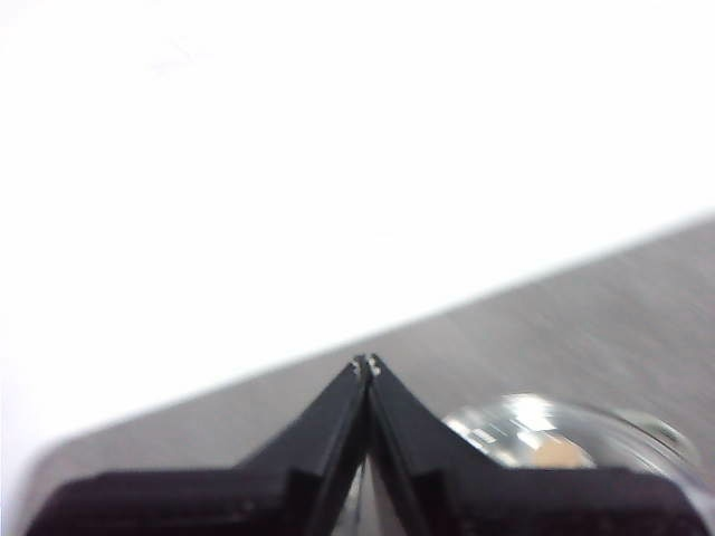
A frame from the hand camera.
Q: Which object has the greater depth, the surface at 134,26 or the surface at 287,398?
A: the surface at 287,398
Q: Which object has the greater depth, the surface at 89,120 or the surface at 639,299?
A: the surface at 639,299
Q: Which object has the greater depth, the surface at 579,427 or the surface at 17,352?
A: the surface at 17,352
